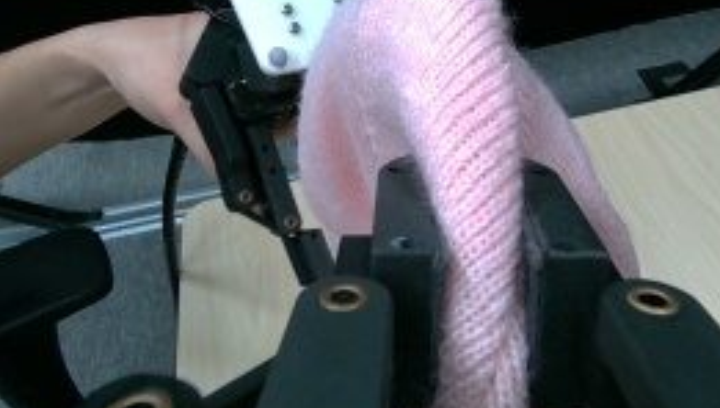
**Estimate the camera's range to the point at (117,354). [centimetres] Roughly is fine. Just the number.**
129

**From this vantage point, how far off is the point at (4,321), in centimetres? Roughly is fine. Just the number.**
52

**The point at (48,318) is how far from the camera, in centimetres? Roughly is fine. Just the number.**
52

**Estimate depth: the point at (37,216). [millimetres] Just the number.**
1411

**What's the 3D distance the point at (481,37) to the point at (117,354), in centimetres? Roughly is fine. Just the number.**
135

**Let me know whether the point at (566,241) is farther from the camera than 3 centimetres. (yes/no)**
yes

